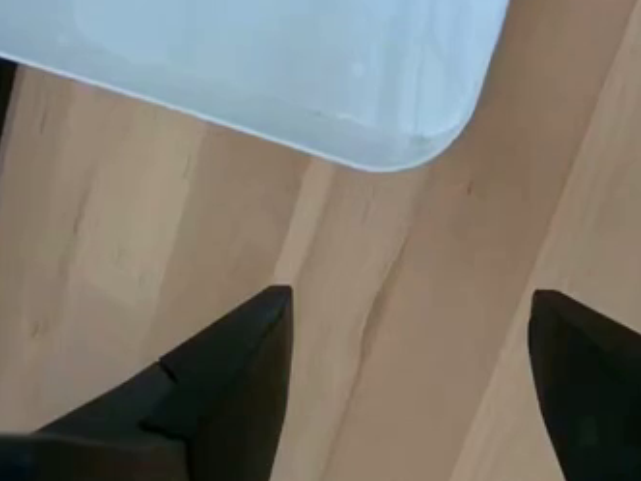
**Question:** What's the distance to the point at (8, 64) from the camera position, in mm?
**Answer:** 282 mm from the camera.

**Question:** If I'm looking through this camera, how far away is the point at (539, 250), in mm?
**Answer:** Somewhere near 224 mm.

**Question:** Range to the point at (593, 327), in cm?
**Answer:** Looks like 8.5 cm.

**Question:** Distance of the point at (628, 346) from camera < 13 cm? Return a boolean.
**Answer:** True

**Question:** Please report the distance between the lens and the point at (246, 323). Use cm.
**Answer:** The point at (246, 323) sits about 9.0 cm away.

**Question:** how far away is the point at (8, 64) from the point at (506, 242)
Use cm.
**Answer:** It's about 22.9 cm.

